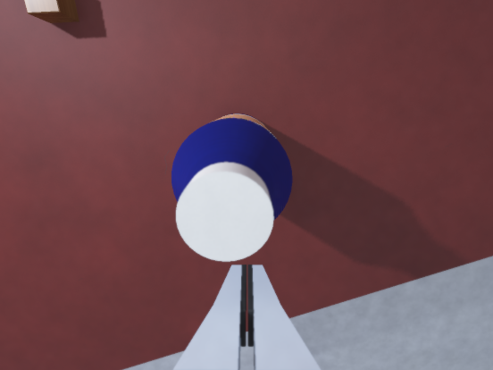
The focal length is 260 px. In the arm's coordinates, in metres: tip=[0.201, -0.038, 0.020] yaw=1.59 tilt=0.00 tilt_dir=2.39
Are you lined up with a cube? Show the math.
Cube: pixel (50, 1)
Going straight down, the gripper lands at: (246, 199)
Error right in the image ≈ -0.120 m
Error up in the image ≈ 0.135 m
Image right, in the arm's axes = (cos(yaw), sin(yaw)) = (cos(1.59), sin(1.59)) = (-0.019, 1.000)
Image up, in the arm's axes = (-sin(yaw), cos(yaw)) = (-1.000, -0.019)
Move = error right × image right + error up × image up = -0.120 × (-0.019, 1.000) + 0.135 × (-1.000, -0.019) = (-0.133, -0.123) m
Target = tip + move = (0.201, -0.038) + (-0.133, -0.123) = (0.068, -0.161) m
Distance to move = √((-0.133)² + (-0.123)²) = 0.181 m
Lined up (within 0.02 m)? 0.181 ≥ 0.02, so no
